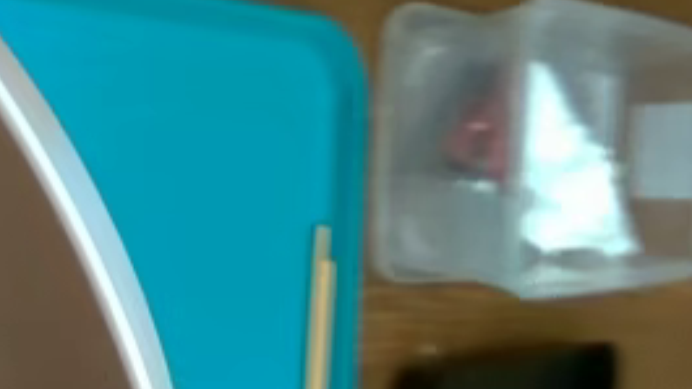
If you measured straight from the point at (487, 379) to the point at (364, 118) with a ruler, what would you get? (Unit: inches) 10.5
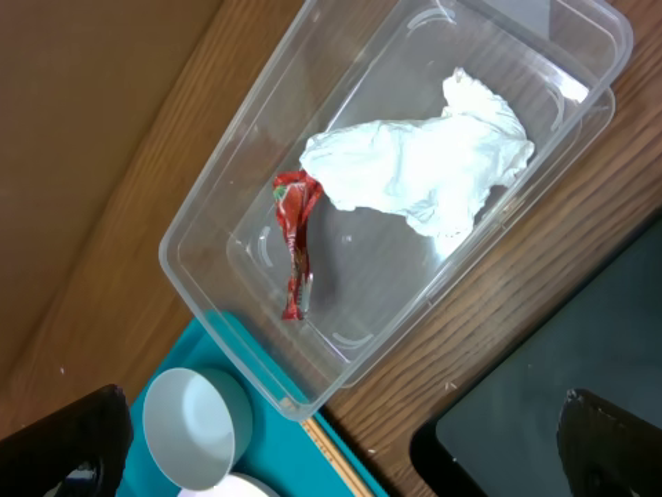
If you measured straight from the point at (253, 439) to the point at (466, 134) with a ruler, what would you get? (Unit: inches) 14.3
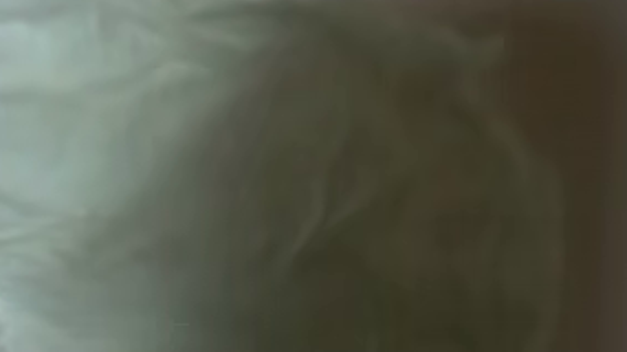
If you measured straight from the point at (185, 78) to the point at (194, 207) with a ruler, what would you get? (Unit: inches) 0.7
